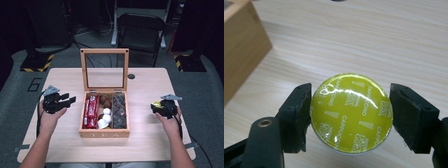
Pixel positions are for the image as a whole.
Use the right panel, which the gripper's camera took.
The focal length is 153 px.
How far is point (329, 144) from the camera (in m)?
0.079
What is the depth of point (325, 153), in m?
0.152
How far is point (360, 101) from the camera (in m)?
0.085
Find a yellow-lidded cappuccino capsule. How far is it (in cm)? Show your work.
Position in the image: (351, 113)
Edge pixels: (310, 113), (393, 113)
Size in the image = 393 - 310 = 83 px
Physical size ~ 4.6 cm
Distance from the camera = focal length * physical size / size in the image = 153 * 4.6 / 83 = 8.5 cm
